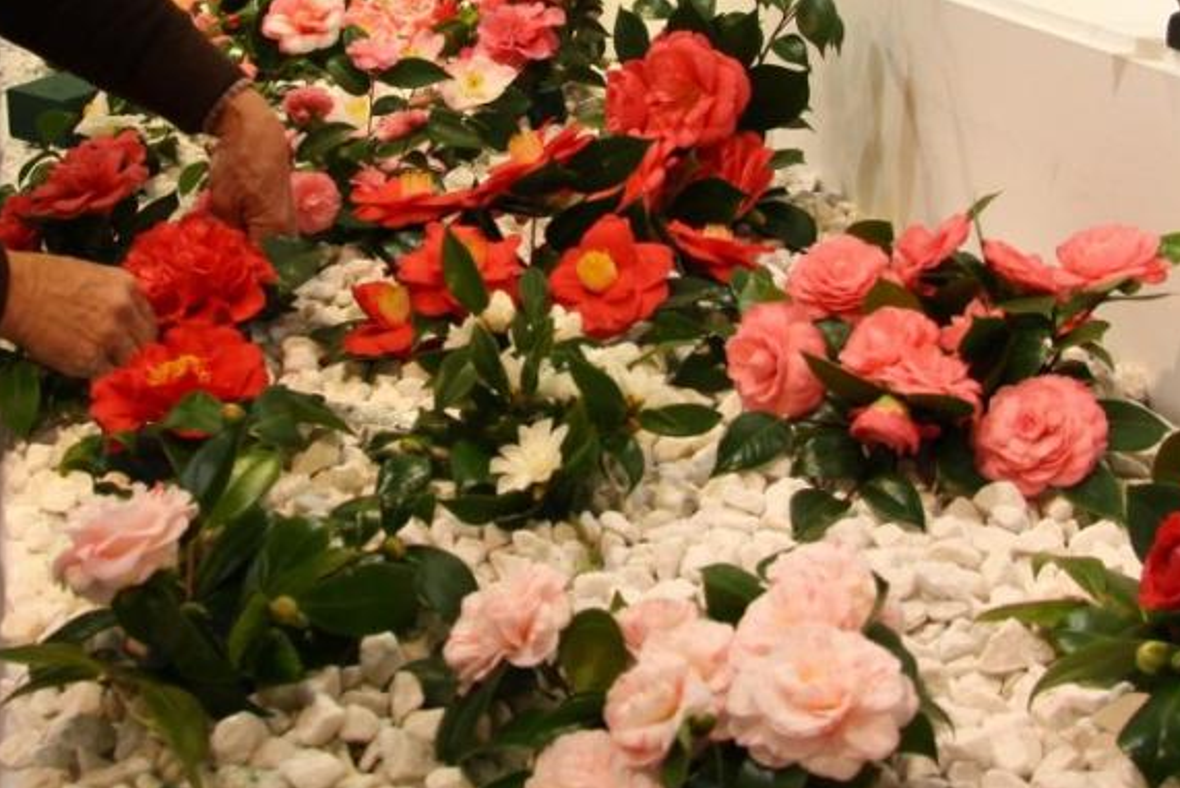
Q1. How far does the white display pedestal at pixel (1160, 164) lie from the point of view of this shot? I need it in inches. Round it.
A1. 85 in

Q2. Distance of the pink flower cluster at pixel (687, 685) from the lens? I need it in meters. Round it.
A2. 1.56 m

